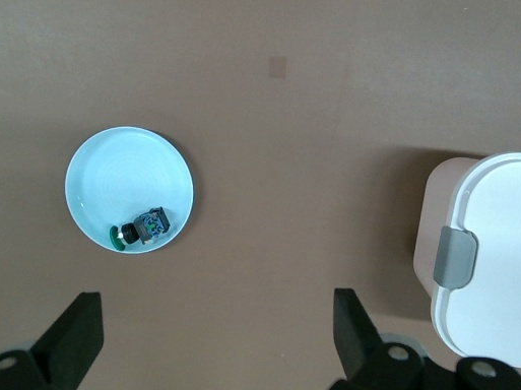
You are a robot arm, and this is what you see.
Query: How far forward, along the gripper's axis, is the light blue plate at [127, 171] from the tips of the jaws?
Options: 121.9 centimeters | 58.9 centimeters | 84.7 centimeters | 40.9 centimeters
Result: 40.9 centimeters
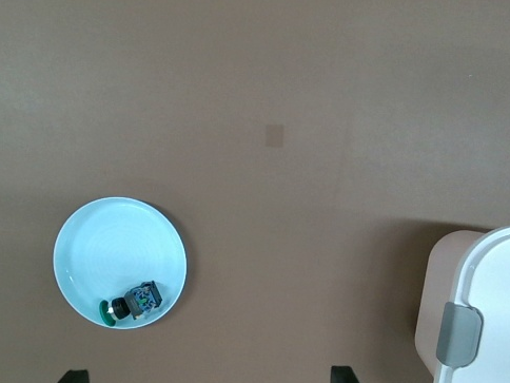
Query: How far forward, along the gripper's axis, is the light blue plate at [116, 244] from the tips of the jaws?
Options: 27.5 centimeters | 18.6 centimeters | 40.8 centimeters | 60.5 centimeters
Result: 40.8 centimeters
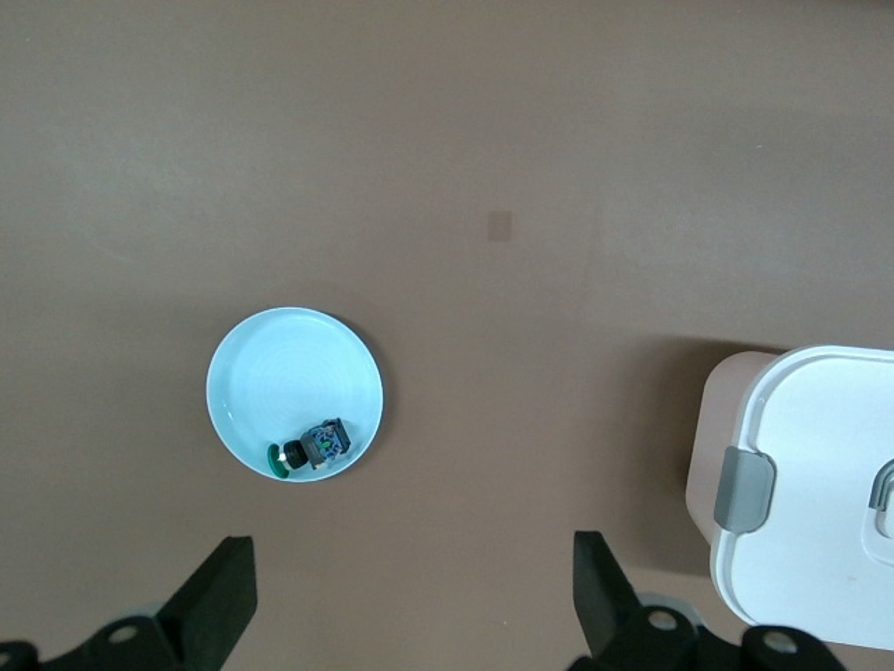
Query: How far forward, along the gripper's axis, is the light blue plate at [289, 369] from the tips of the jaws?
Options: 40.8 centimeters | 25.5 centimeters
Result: 40.8 centimeters
